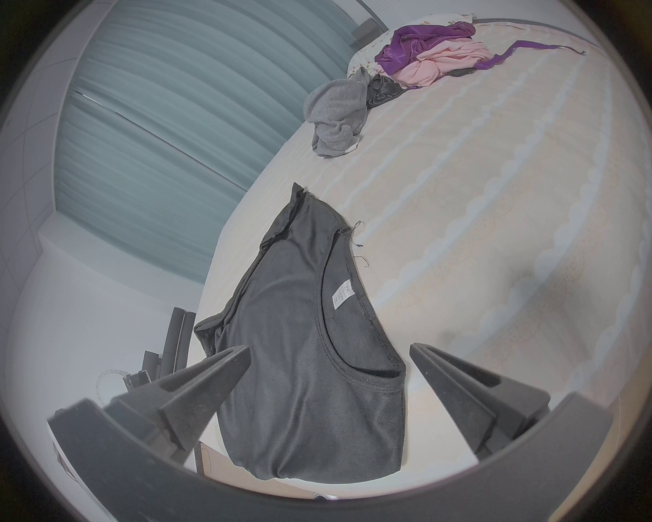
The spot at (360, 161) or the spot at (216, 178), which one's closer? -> The spot at (360, 161).
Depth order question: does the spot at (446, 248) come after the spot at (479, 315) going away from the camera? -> Yes.
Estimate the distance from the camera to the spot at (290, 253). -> 31.0 centimeters.
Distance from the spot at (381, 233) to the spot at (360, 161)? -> 16.9 centimeters.
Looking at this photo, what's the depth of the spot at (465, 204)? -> 13.2 centimeters.
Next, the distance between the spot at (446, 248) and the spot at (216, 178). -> 178.3 centimeters.
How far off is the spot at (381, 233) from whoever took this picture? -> 19.1 centimeters.
